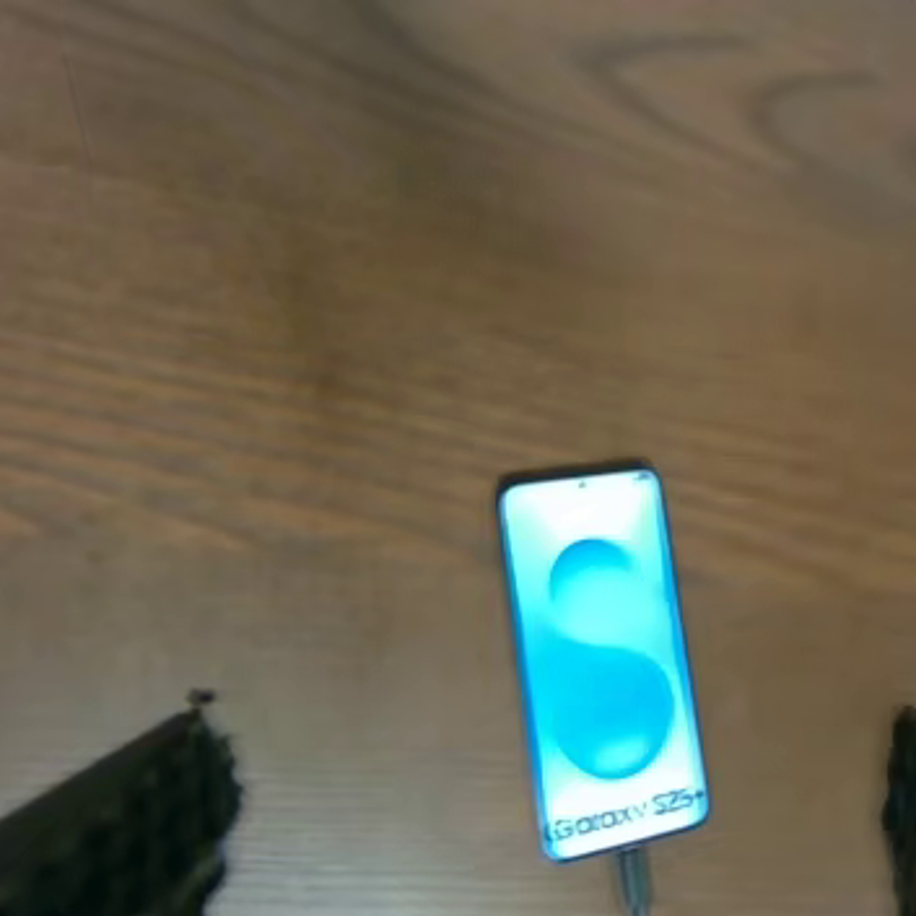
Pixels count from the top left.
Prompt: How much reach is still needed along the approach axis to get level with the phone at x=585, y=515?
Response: 25 cm

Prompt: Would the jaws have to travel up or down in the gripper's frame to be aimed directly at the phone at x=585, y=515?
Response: down

